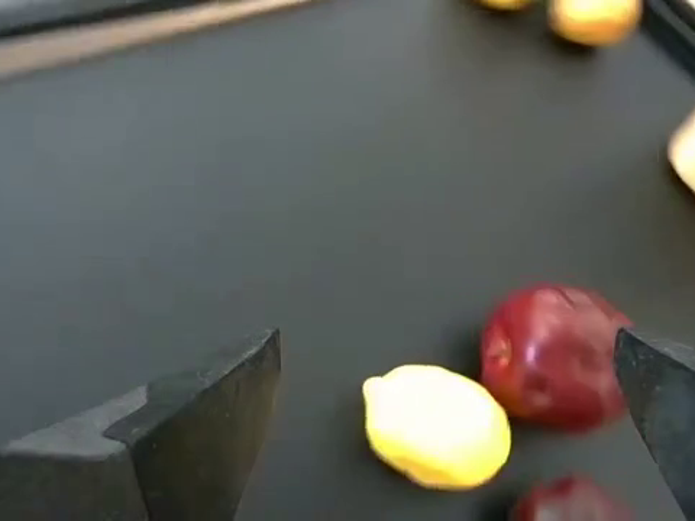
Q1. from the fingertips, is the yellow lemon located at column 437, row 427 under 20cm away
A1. yes

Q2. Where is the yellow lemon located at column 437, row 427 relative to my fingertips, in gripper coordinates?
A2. 0.2cm right, 7.6cm down, 6.5cm forward

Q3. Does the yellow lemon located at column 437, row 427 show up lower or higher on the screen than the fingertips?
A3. lower

